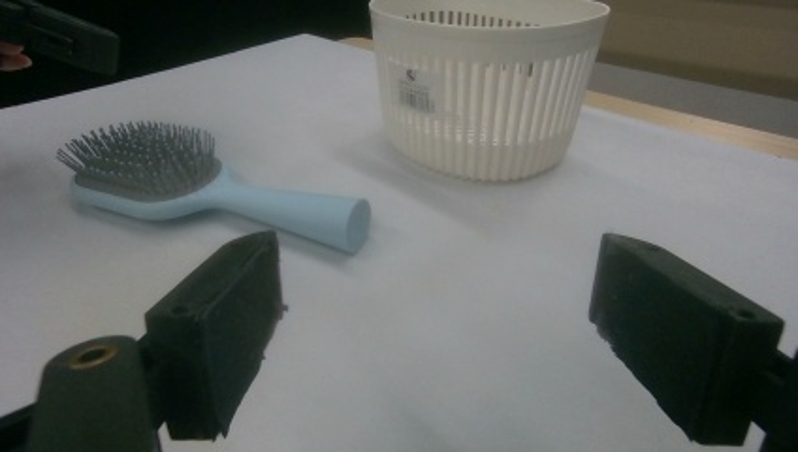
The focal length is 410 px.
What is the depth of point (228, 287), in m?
0.07
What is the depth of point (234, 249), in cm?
8.6
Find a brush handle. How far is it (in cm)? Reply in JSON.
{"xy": [328, 219], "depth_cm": 22.7}
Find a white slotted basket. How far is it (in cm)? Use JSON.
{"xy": [486, 61], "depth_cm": 23.5}
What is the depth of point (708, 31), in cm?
123.0
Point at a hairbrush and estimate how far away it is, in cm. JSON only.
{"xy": [151, 174], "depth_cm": 26.5}
